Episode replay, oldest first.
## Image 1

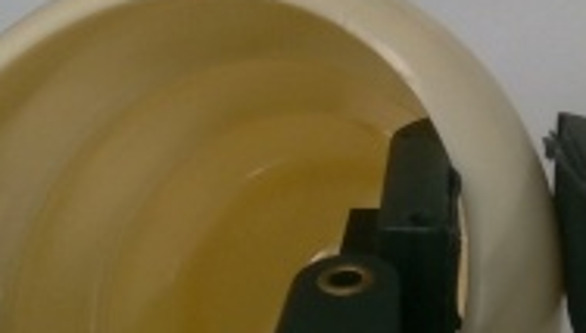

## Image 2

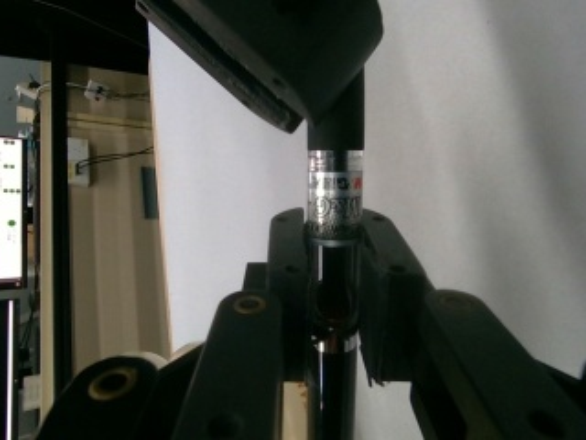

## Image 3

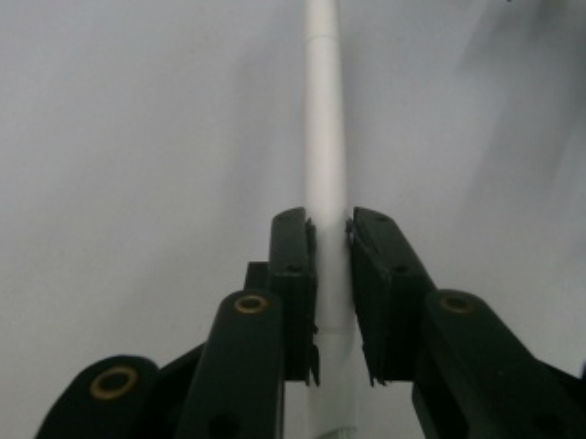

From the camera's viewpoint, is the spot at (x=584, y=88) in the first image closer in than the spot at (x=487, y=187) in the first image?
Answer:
no
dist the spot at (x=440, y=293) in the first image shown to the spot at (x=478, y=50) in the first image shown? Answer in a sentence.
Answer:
The 3D distance between the spot at (x=440, y=293) in the first image shown and the spot at (x=478, y=50) in the first image shown comes to 17.3 centimeters.
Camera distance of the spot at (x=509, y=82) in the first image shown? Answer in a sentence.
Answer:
The spot at (x=509, y=82) in the first image shown lies at roughly 21.9 centimeters from the camera.
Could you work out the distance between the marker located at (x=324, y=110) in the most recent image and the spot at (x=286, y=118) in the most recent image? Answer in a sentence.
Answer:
The straight-line distance between the marker located at (x=324, y=110) in the most recent image and the spot at (x=286, y=118) in the most recent image is 6.4 centimeters.
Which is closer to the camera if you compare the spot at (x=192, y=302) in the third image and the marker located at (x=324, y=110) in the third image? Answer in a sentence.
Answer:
Of the spot at (x=192, y=302) in the third image and the marker located at (x=324, y=110) in the third image, the lower depth value goes to the marker located at (x=324, y=110) in the third image.
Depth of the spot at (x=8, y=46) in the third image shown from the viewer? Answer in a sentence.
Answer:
As far as I can tell, the spot at (x=8, y=46) in the third image shown is 17.9 centimeters from the camera.
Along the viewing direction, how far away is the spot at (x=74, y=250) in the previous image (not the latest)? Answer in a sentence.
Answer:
The camera's distance to the spot at (x=74, y=250) in the previous image (not the latest) comes out to 135.7 centimeters.
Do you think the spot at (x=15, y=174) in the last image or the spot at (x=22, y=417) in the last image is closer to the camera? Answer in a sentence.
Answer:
Of the two, the spot at (x=15, y=174) in the last image and the spot at (x=22, y=417) in the last image, the one nearest the camera is the spot at (x=22, y=417) in the last image.
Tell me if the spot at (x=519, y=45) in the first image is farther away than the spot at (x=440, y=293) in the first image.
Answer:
yes
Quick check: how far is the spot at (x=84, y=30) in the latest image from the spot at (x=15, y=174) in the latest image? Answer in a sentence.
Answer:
In the real scene, the spot at (x=84, y=30) in the latest image and the spot at (x=15, y=174) in the latest image are separated by 7.6 centimeters, point to point.
